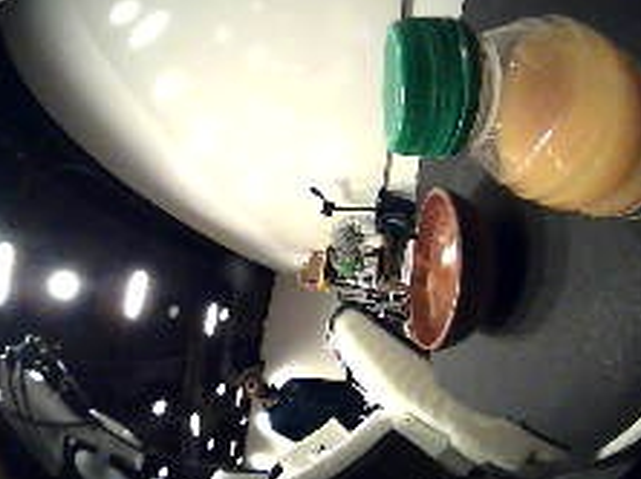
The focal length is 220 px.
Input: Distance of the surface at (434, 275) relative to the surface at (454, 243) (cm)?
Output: approximately 8.0 cm
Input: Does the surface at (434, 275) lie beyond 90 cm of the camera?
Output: nope
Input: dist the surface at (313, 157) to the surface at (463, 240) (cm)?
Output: approximately 98.9 cm
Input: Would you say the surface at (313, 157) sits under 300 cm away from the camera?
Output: yep
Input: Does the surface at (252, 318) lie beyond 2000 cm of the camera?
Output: nope
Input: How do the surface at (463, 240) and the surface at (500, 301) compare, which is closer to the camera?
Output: the surface at (463, 240)
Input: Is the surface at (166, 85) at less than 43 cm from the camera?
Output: nope
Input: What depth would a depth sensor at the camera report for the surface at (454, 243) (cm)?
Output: approximately 38.6 cm
